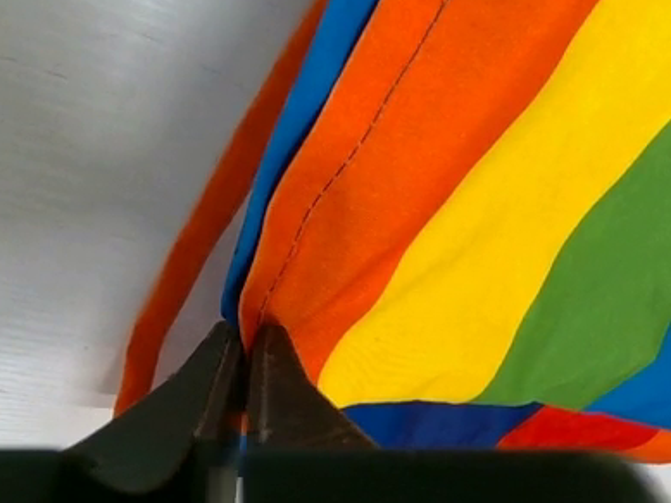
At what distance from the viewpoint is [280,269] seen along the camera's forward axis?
16.5 centimetres

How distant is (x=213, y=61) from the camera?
0.501 ft

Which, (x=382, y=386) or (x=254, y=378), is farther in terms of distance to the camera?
(x=382, y=386)

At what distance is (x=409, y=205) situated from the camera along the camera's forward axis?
17.4 cm

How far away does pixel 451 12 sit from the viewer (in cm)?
14.9

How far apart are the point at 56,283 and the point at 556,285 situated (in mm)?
151

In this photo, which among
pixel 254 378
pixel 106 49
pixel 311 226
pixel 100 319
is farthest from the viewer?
pixel 100 319

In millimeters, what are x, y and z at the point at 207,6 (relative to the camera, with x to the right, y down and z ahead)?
(-27, -53, 144)

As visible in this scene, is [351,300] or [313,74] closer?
[313,74]

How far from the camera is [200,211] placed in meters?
0.181

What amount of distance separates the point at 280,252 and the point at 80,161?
54 millimetres

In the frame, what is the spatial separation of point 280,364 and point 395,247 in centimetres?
7.3

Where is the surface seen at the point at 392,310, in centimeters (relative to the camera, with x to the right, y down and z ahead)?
(1.6, 1.7, 19.8)

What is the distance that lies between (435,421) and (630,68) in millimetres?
136

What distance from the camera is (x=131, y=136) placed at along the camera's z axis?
160mm

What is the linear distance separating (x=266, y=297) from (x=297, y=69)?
0.179 feet

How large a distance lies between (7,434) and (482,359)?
0.543 ft

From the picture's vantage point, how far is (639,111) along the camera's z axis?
0.183 meters

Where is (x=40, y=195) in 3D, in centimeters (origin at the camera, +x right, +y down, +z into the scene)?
(-7.4, -1.4, 16.5)

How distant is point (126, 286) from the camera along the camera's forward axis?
193 millimetres

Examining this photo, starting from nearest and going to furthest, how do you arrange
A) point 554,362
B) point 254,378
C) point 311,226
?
1. point 254,378
2. point 311,226
3. point 554,362

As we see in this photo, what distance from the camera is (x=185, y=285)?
0.199 meters
